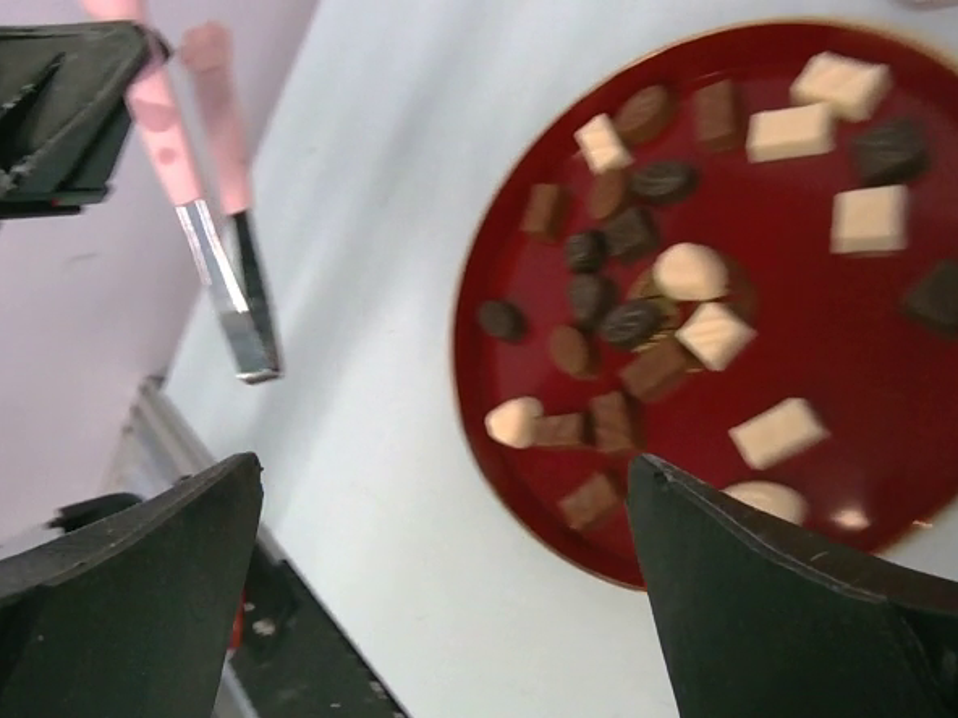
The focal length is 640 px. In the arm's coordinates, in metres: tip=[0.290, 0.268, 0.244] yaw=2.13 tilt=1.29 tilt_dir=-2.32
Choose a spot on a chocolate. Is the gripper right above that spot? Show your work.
Chocolate: pixel (887, 154)
Spot straight below the gripper: (749, 524)
Offset right in the picture ~ 0.089 m
Offset up in the picture ~ 0.157 m
Picture right, in the arm's axes = (cos(yaw), sin(yaw)) = (cos(2.13), sin(2.13)) = (-0.531, 0.848)
Picture up, in the arm's axes = (-sin(yaw), cos(yaw)) = (-0.848, -0.531)
Move = offset right * picture right + offset up * picture up = 0.089 * (-0.531, 0.848) + 0.157 * (-0.848, -0.531) = (-0.180, -0.008) m
New position = tip + move = (0.290, 0.268) + (-0.180, -0.008) = (0.110, 0.260) m
Distance to move = sqrt((-0.180)**2 + (-0.008)**2) = 0.180 m
Lined up (within 0.02 m)? 0.180 >= 0.02, so no
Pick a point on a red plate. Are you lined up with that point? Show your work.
Red plate: pixel (837, 346)
Spot straight below the gripper: (749, 524)
Offset right in the picture ~ 0.052 m
Offset up in the picture ~ 0.079 m
Picture right, in the arm's axes = (cos(yaw), sin(yaw)) = (cos(2.13), sin(2.13)) = (-0.531, 0.848)
Picture up, in the arm's axes = (-sin(yaw), cos(yaw)) = (-0.848, -0.531)
Move = offset right * picture right + offset up * picture up = 0.052 * (-0.531, 0.848) + 0.079 * (-0.848, -0.531) = (-0.095, 0.002) m
New position = tip + move = (0.290, 0.268) + (-0.095, 0.002) = (0.195, 0.270) m
Distance to move = sqrt((-0.095)**2 + 0.002**2) = 0.095 m
Lined up (within 0.02 m)? 0.095 >= 0.02, so no
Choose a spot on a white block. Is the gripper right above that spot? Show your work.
White block: pixel (787, 429)
Spot straight below the gripper: (749, 524)
Offset right in the picture ~ 0.028 m
Offset up in the picture ~ 0.040 m
Picture right, in the arm's axes = (cos(yaw), sin(yaw)) = (cos(2.13), sin(2.13)) = (-0.531, 0.848)
Picture up, in the arm's axes = (-sin(yaw), cos(yaw)) = (-0.848, -0.531)
Move = offset right * picture right + offset up * picture up = 0.028 * (-0.531, 0.848) + 0.040 * (-0.848, -0.531) = (-0.049, 0.003) m
New position = tip + move = (0.290, 0.268) + (-0.049, 0.003) = (0.241, 0.271) m
Distance to move = sqrt((-0.049)**2 + 0.003**2) = 0.049 m
Lined up (within 0.02 m)? 0.049 >= 0.02, so no
